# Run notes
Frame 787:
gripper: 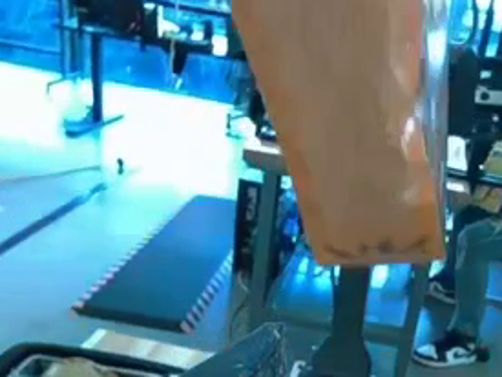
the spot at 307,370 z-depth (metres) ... 0.69
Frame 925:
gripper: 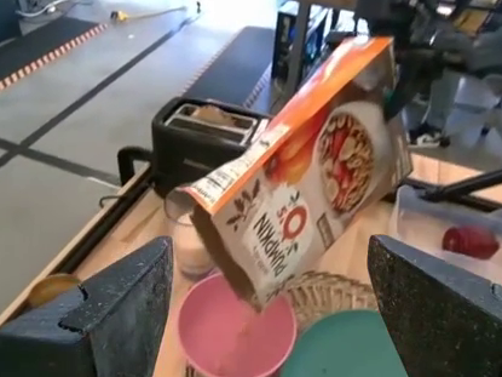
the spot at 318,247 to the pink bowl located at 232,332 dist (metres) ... 0.16
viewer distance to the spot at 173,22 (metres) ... 3.53
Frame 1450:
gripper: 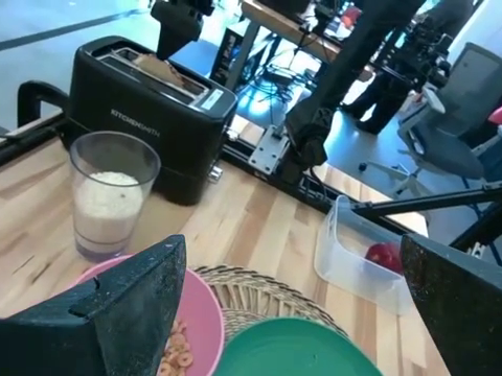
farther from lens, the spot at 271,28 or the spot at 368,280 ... spot at 271,28
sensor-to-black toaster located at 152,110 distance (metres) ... 0.45
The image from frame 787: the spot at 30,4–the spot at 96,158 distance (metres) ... 1.66
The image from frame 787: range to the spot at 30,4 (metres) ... 5.19
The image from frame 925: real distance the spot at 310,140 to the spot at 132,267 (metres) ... 0.34
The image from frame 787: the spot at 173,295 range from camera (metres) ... 2.70
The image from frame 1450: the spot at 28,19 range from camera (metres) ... 2.36
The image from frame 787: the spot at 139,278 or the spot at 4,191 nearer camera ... spot at 139,278
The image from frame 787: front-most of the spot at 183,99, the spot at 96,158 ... spot at 96,158
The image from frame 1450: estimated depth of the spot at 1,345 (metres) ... 0.04
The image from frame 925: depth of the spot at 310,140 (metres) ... 0.40
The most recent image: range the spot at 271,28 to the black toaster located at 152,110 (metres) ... 1.55
